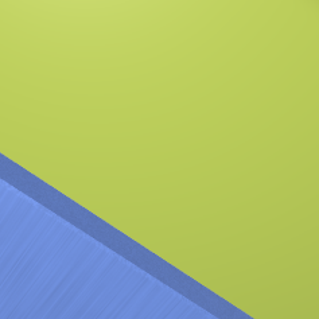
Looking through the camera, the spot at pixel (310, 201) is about 1043 mm away.
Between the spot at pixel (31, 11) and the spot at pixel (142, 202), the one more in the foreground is the spot at pixel (31, 11).
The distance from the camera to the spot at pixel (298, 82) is 956 mm.
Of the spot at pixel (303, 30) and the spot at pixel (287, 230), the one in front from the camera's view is the spot at pixel (303, 30).
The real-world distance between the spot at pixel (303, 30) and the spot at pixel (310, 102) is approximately 151 mm.
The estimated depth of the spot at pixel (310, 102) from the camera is 970 mm.
